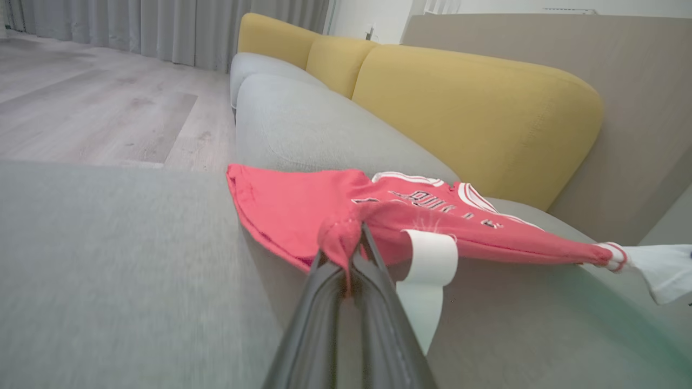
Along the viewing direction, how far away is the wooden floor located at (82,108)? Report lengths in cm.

121 cm

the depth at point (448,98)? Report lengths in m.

0.87 m

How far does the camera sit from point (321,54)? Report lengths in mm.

2110 mm

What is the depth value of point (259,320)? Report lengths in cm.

15 cm

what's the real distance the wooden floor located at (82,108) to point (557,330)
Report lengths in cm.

185 cm

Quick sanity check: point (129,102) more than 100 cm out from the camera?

Yep

